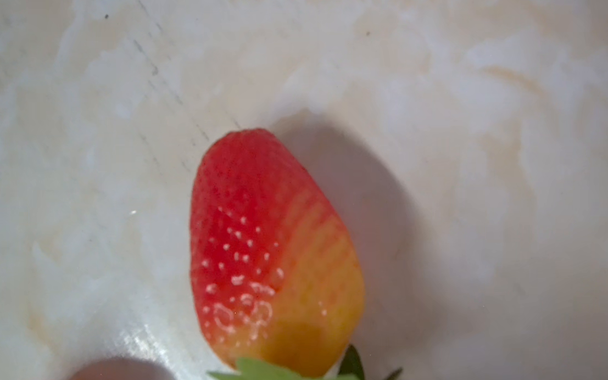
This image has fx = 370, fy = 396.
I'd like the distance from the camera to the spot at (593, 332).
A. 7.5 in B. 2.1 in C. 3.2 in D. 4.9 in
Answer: C
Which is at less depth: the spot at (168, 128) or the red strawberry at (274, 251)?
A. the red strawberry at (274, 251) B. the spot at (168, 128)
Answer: A
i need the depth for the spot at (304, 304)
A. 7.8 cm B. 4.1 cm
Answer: A
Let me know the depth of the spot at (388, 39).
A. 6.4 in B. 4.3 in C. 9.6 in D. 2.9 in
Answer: B
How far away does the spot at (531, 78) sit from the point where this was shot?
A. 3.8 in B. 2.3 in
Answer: A
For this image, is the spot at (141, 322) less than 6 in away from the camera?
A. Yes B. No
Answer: A
